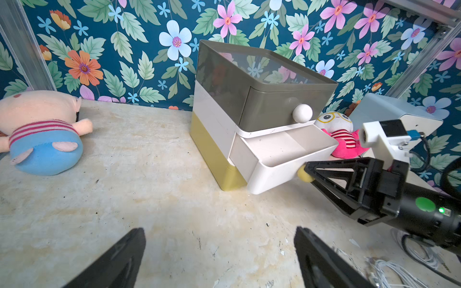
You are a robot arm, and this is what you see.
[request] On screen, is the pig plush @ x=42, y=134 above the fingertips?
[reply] yes
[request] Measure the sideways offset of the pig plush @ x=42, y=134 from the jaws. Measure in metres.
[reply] left 0.287
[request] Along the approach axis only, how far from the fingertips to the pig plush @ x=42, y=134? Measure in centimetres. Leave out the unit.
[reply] 17.3
